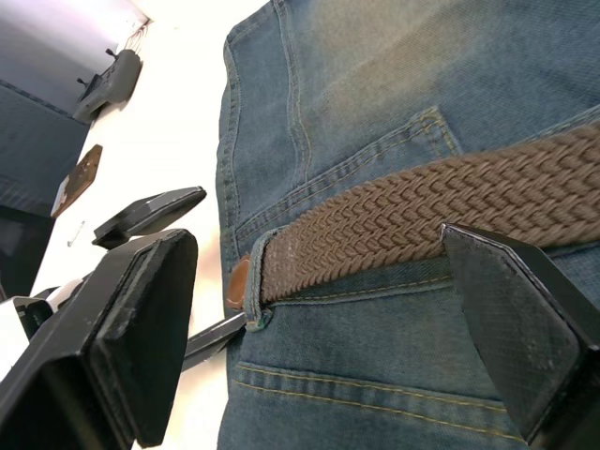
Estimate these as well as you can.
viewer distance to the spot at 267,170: 25.5cm
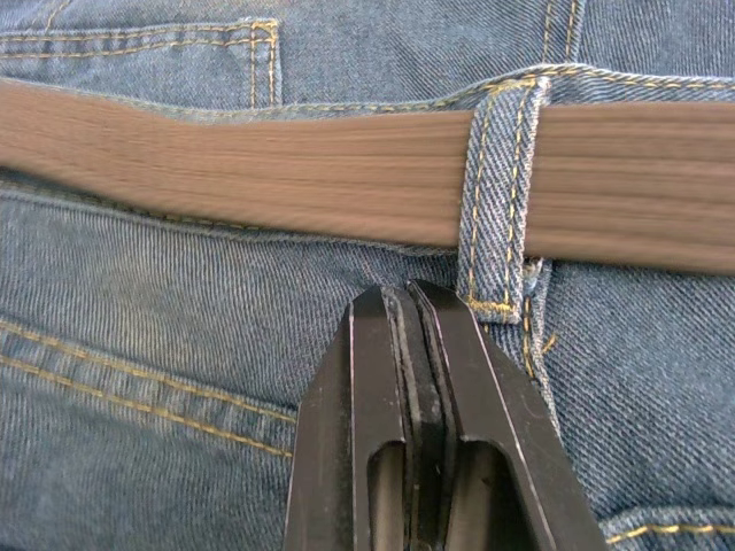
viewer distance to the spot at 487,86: 10.5cm
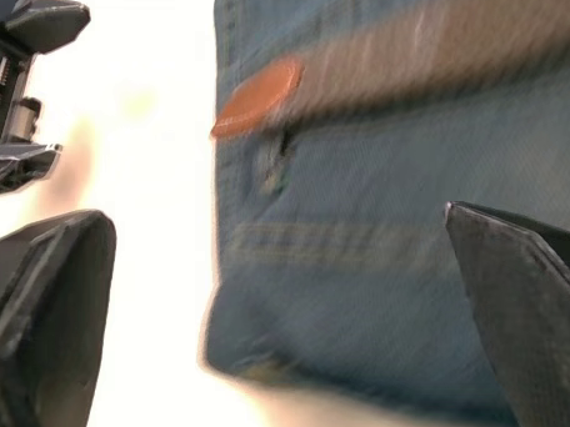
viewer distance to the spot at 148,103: 31.0cm
